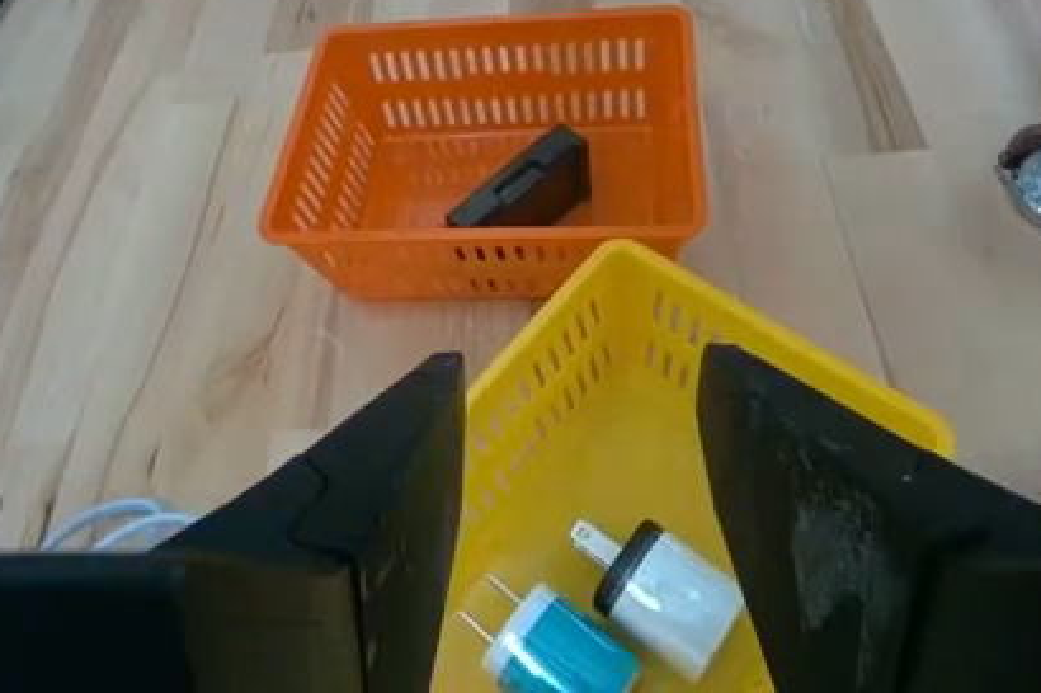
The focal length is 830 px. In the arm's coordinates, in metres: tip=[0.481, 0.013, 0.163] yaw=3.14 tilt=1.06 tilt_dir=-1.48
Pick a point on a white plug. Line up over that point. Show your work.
White plug: at (658, 590)
Going straight down, the gripper lands at: (643, 656)
Error right in the picture ≈ 0.006 m
Error up in the picture ≈ 0.016 m
Picture right, in the arm's axes = (cos(yaw), sin(yaw)) = (cos(3.14), sin(3.14)) = (-1.000, 0.002)
Picture up, in the arm's axes = (-sin(yaw), cos(yaw)) = (-0.002, -1.000)
Move = error right × picture right + error up × picture up = 0.006 × (-1.000, 0.002) + 0.016 × (-0.002, -1.000) = (-0.006, -0.016) m
Goal = tip + move = (0.481, 0.013) + (-0.006, -0.016) = (0.475, -0.003) m
Length of the move = √((-0.006)² + (-0.016)²) = 0.017 m
Lined up before moving (within 0.02 m)? 0.017 < 0.02, so yes
